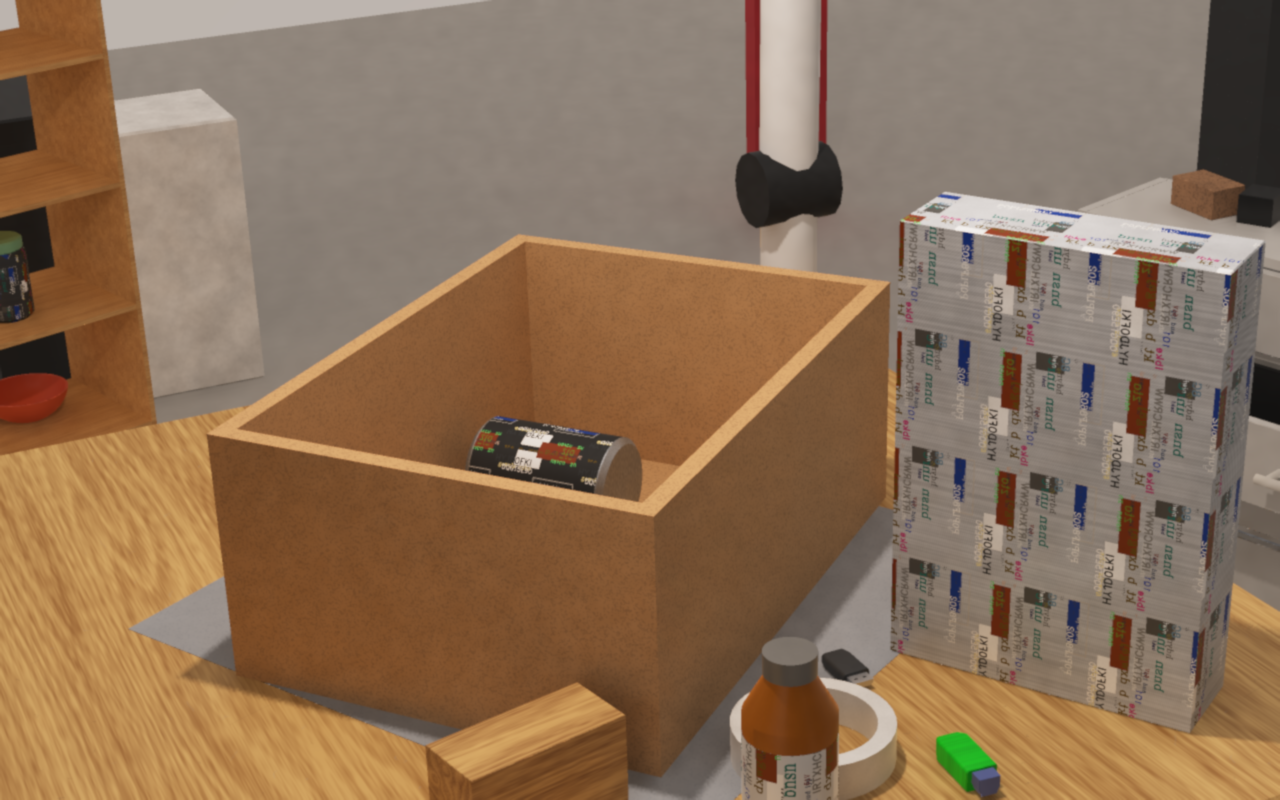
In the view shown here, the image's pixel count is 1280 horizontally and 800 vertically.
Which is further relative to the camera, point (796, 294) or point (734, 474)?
point (796, 294)

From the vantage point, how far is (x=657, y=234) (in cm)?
404.0

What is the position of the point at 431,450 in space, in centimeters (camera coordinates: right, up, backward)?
(-15.0, -3.6, -148.7)

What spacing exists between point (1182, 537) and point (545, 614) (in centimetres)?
36.9

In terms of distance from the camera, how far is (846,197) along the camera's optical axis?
166.16 inches

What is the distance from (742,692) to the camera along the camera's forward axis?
1288 mm

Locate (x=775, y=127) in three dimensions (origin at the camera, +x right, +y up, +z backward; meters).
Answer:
(0.106, 0.212, -1.609)

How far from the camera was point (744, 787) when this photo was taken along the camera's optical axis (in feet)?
3.685

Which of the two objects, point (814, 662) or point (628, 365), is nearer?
point (814, 662)

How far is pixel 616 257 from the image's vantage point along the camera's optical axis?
1.542 meters

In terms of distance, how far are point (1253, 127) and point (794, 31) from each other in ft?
6.039

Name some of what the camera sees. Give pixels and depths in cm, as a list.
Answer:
- bottle (790, 728): 108.9 cm

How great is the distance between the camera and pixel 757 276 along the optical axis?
4.912 ft

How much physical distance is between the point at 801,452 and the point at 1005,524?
157mm

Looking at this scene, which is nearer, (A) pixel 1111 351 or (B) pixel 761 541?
(A) pixel 1111 351

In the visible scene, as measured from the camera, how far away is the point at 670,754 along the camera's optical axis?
3.978 feet

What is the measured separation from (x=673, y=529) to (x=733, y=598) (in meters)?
0.122

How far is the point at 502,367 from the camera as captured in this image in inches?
61.75
